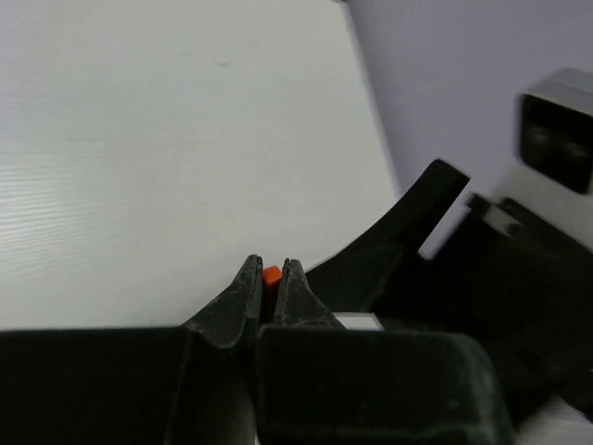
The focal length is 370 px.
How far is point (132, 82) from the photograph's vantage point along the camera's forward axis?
13.50 inches

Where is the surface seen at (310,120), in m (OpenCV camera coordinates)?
(0.032, -0.160, 0.549)

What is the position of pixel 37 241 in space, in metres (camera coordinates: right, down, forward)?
(-0.186, 0.011, 0.265)

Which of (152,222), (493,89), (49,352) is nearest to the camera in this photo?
(49,352)

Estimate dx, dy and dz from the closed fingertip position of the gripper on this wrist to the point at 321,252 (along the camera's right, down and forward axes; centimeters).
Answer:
(4.9, 2.0, 35.9)

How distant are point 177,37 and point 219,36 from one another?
0.213 ft

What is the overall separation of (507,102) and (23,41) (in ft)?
2.32

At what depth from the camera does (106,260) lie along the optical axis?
0.30 m

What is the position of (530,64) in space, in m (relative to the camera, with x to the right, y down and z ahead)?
(0.413, -0.276, 0.616)

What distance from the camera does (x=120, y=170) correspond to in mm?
321

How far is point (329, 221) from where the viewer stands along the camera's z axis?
0.54 m

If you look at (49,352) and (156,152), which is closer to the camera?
(49,352)

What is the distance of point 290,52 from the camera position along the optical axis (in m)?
0.54

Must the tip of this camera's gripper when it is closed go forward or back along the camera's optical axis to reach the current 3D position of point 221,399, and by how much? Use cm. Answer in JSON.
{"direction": "back", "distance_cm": 9.1}

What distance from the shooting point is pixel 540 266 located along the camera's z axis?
6.03 inches

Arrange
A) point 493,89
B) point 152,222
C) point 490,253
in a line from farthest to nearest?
1. point 493,89
2. point 152,222
3. point 490,253

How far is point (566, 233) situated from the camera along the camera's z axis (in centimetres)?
16.1

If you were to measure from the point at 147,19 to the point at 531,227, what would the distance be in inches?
15.36

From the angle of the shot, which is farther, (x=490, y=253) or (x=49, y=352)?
(x=490, y=253)

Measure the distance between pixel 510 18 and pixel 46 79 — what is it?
0.71 metres

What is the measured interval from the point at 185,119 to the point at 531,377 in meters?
0.36

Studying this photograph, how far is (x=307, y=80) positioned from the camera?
56.2cm

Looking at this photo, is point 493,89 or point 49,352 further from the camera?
point 493,89

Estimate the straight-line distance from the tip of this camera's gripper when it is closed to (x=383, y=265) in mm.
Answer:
67

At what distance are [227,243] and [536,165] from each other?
29.4cm

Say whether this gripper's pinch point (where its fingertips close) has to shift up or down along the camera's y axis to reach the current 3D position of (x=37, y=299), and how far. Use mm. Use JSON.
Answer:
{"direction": "down", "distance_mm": 36}

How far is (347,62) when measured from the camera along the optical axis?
669 mm
